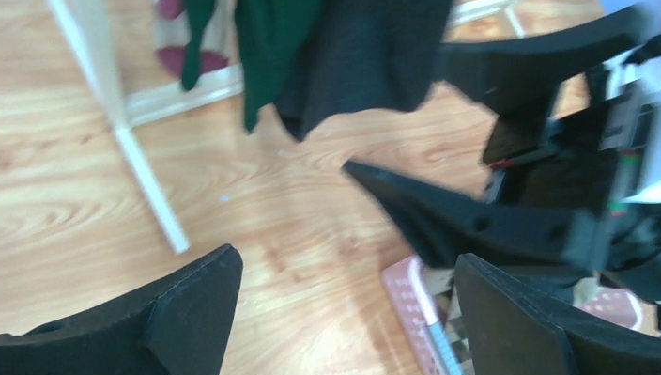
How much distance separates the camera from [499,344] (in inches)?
3.98

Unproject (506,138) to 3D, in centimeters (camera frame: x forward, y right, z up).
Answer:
(24.7, 10.9, 3.0)

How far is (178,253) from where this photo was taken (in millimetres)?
389

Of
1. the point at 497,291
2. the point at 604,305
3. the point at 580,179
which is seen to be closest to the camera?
the point at 497,291

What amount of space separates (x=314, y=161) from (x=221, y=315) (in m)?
0.350

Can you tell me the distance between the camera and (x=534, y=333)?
82mm

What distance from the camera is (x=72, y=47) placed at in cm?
40.6

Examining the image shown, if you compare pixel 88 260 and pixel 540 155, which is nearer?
pixel 540 155

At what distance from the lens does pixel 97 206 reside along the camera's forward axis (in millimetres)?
376

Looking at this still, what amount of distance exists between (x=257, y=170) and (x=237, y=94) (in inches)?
3.50

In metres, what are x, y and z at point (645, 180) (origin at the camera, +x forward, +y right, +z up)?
(0.163, 0.132, 0.003)

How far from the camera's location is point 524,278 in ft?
0.576

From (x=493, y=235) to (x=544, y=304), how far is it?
0.283ft

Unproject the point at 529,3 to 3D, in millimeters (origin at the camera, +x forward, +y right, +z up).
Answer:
(714, 353, 327)

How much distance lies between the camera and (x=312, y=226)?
1.467 feet

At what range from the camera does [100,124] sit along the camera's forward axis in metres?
0.396

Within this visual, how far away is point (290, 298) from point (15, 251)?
241 millimetres

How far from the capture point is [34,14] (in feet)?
1.317

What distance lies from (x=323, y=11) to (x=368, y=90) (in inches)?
1.80

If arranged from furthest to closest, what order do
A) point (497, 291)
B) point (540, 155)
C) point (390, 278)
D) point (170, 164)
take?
point (390, 278), point (170, 164), point (540, 155), point (497, 291)

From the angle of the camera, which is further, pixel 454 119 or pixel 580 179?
pixel 454 119

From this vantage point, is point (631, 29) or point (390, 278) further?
point (390, 278)

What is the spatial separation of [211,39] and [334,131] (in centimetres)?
16.6
